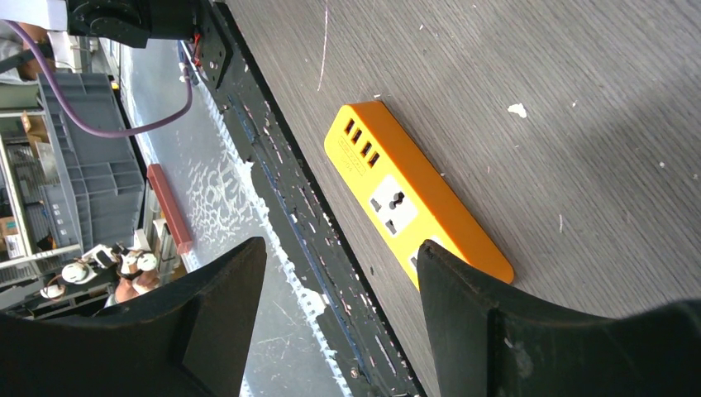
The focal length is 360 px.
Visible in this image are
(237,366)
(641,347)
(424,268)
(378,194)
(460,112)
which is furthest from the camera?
(378,194)

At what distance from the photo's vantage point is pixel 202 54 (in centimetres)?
46.5

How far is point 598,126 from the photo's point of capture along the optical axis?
16.7 cm

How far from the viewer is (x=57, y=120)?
3.135ft

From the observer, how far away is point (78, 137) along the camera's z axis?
3.181 ft

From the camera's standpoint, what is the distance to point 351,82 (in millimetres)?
284

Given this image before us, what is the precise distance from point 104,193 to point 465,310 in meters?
1.126

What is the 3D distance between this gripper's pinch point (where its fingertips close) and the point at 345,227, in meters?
0.185

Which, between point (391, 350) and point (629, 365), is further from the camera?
point (391, 350)

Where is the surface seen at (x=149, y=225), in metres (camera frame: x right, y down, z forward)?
(-0.540, 0.061, 0.975)

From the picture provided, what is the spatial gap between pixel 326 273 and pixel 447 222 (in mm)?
192

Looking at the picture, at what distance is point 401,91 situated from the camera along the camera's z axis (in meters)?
0.249

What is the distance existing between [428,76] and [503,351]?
0.647 feet

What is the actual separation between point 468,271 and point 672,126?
121 millimetres

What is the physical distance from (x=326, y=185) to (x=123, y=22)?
291 millimetres

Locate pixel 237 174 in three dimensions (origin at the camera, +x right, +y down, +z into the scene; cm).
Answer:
(-14.6, -3.8, 48.1)

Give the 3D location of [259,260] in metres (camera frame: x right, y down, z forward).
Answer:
(-0.034, 0.023, 0.142)

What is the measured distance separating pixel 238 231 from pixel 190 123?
204 mm

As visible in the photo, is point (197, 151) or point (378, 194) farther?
point (197, 151)

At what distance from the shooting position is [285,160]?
15.26 inches

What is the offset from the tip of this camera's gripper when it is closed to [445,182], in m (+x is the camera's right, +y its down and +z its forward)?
(0.069, -0.032, 0.089)

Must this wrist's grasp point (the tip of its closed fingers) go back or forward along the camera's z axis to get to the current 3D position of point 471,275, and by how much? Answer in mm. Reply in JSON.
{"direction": "back", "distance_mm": 50}

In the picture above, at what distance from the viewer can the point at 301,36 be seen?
0.319m

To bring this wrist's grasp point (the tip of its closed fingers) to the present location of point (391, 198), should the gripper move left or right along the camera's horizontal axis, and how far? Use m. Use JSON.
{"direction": "right", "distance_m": 0.033}

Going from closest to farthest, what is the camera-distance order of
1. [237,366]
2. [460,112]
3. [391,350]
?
[237,366] < [460,112] < [391,350]

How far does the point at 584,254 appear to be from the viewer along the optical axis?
18.4cm
